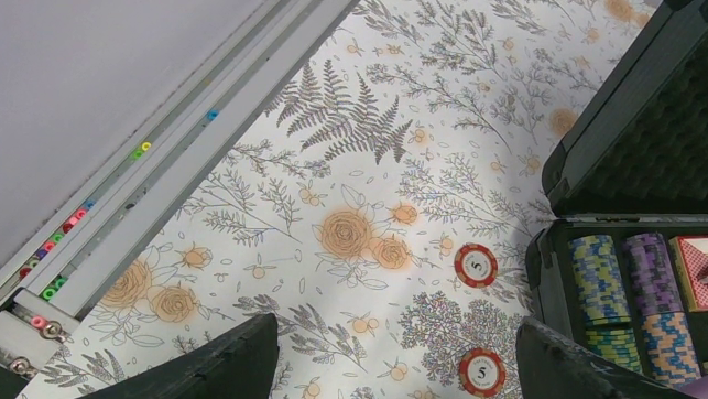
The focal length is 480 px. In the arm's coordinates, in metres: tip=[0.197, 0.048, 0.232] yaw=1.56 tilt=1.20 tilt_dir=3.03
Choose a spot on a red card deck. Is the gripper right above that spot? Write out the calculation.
Red card deck: at (697, 266)
Spot straight below the gripper: (324, 380)
Offset right in the picture ≈ 0.305 m
Offset up in the picture ≈ 0.096 m
Picture right, in the arm's axes = (cos(yaw), sin(yaw)) = (cos(1.56), sin(1.56)) = (0.011, 1.000)
Picture up, in the arm's axes = (-sin(yaw), cos(yaw)) = (-1.000, 0.011)
Move = offset right × picture right + offset up × picture up = 0.305 × (0.011, 1.000) + 0.096 × (-1.000, 0.011) = (-0.093, 0.306) m
Target = tip + move = (0.197, 0.048) + (-0.093, 0.306) = (0.104, 0.354) m
Distance to move = √((-0.093)² + 0.306²) = 0.320 m
Lined up (within 0.02 m)? 0.320 ≥ 0.02, so no
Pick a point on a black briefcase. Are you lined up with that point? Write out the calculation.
Black briefcase: at (548, 282)
Spot straight below the gripper: (324, 380)
Offset right in the picture ≈ 0.173 m
Offset up in the picture ≈ 0.079 m
Picture right, in the arm's axes = (cos(yaw), sin(yaw)) = (cos(1.56), sin(1.56)) = (0.011, 1.000)
Picture up, in the arm's axes = (-sin(yaw), cos(yaw)) = (-1.000, 0.011)
Move = offset right × picture right + offset up × picture up = 0.173 × (0.011, 1.000) + 0.079 × (-1.000, 0.011) = (-0.077, 0.174) m
Target = tip + move = (0.197, 0.048) + (-0.077, 0.174) = (0.120, 0.222) m
Distance to move = √((-0.077)² + 0.174²) = 0.190 m
Lined up (within 0.02 m)? 0.190 ≥ 0.02, so no
